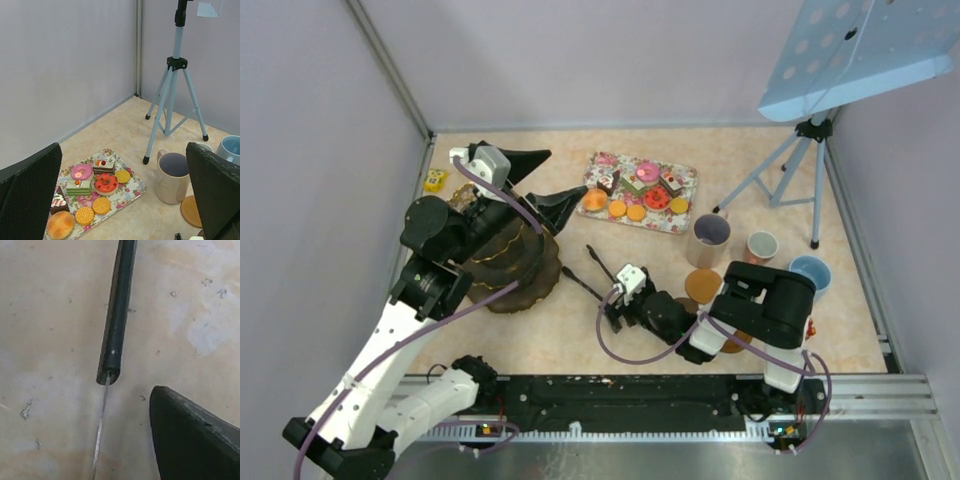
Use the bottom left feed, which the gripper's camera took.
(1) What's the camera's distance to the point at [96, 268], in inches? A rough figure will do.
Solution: 7 inches.
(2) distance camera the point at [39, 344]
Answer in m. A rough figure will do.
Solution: 0.16 meters.
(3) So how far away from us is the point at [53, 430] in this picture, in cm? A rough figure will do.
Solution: 15 centimeters.
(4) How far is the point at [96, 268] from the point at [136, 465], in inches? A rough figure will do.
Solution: 3 inches.
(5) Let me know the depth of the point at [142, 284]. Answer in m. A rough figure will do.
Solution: 0.18 meters.
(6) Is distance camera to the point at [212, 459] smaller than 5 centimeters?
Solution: No.
